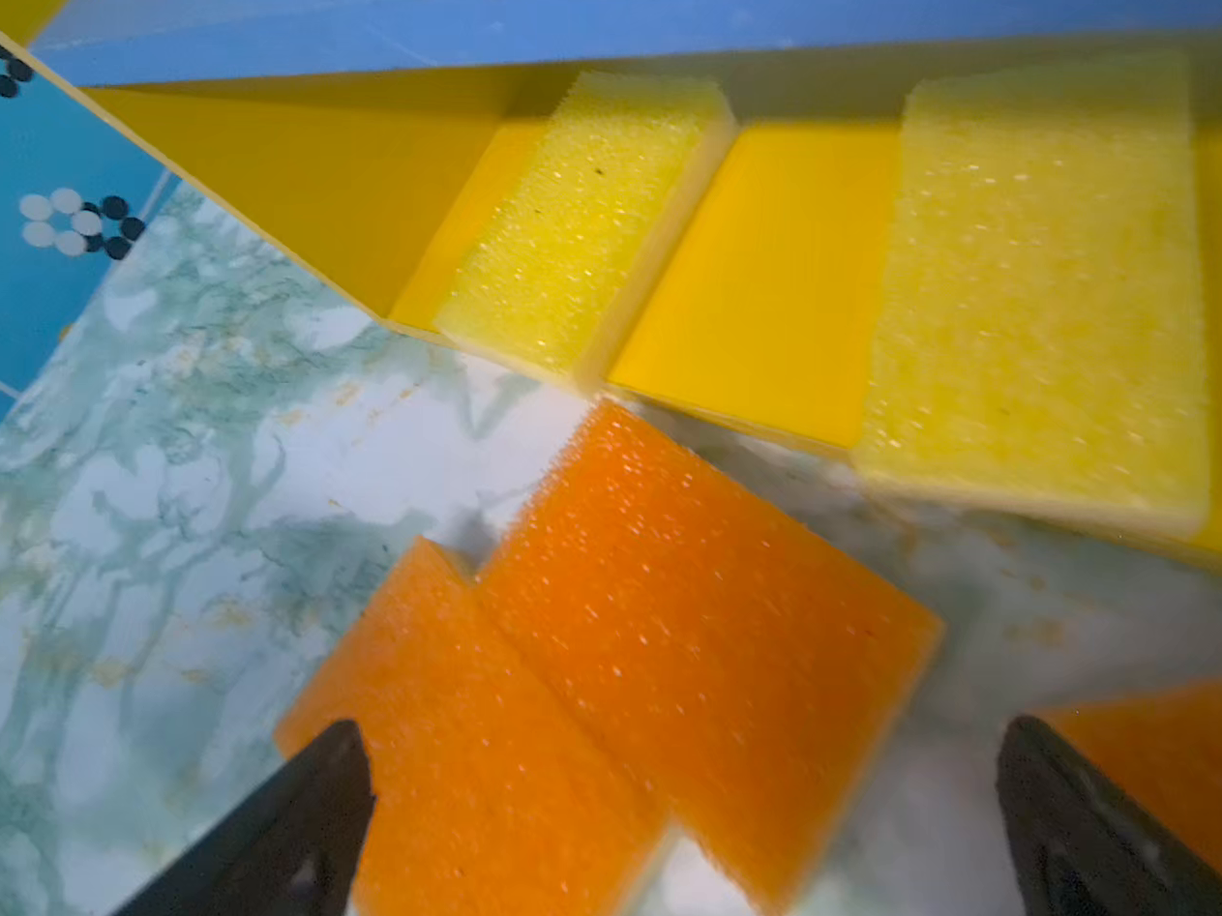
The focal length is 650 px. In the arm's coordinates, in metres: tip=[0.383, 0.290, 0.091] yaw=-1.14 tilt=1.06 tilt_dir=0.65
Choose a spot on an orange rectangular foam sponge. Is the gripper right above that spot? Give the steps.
Orange rectangular foam sponge: pixel (730, 650)
Where the gripper would land: (758, 781)
Error right in the picture ≈ -0.004 m
Error up in the picture ≈ 0.025 m
Picture right, in the arm's axes = (cos(yaw), sin(yaw)) = (cos(-1.14), sin(-1.14)) = (0.418, -0.909)
Picture up, in the arm's axes = (-sin(yaw), cos(yaw)) = (0.909, 0.418)
Move = error right * picture right + error up * picture up = -0.004 * (0.418, -0.909) + 0.025 * (0.909, 0.418) = (0.021, 0.014) m
Target = tip + move = (0.383, 0.290) + (0.021, 0.014) = (0.404, 0.304) m
Length of the move = sqrt(0.021^2 + 0.014^2) = 0.025 m
Lined up (within 0.02 m)? 0.025 >= 0.02, so no
